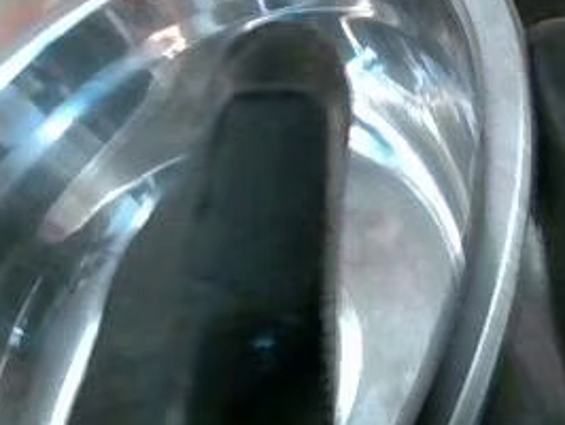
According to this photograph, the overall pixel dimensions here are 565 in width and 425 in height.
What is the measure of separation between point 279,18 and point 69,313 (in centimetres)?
7.2

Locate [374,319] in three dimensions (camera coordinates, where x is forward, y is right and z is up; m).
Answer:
(0.142, 0.015, -0.017)

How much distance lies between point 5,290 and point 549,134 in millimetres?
129

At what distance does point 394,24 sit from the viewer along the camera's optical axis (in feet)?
0.424

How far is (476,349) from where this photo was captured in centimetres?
7.5

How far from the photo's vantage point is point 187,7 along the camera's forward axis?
0.159m

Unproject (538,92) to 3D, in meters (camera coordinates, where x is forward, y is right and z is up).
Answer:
(0.083, 0.026, 0.012)

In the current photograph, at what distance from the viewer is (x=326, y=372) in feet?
0.225

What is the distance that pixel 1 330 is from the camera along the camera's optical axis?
175 mm

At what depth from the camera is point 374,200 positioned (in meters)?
0.148

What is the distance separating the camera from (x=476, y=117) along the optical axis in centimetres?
8.9

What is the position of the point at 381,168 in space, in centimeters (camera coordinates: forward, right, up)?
(14.8, 1.7, 0.8)

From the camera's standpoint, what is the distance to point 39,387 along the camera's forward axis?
17.1 cm

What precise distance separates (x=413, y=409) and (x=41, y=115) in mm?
120

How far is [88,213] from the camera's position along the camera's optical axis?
17.9 cm
